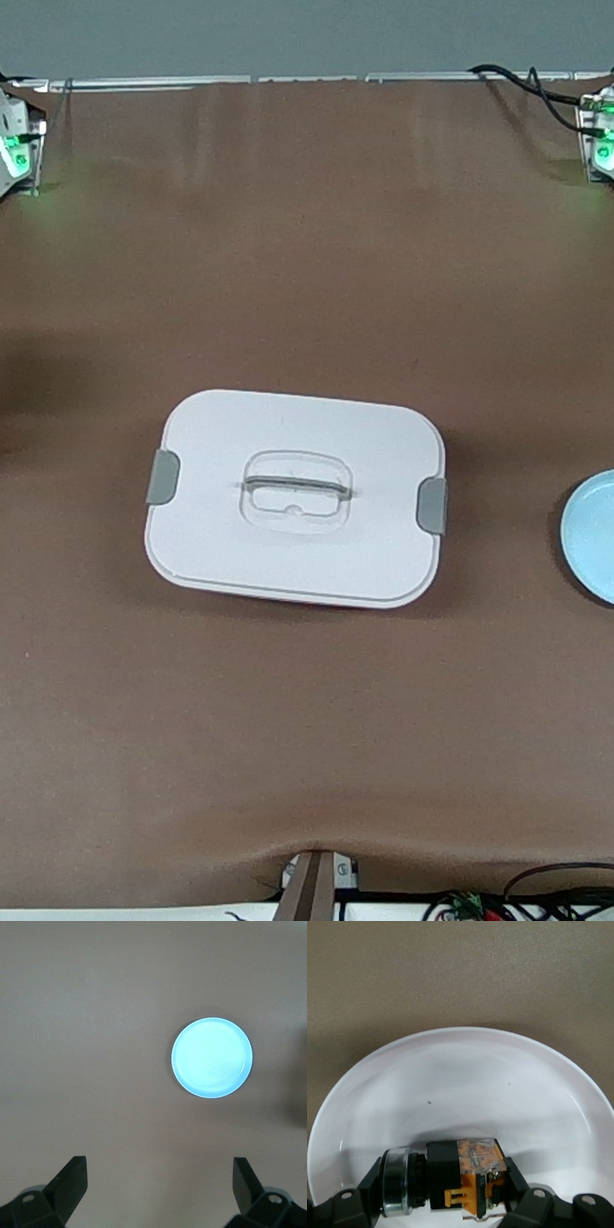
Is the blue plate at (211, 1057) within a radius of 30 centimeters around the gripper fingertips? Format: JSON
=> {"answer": false}
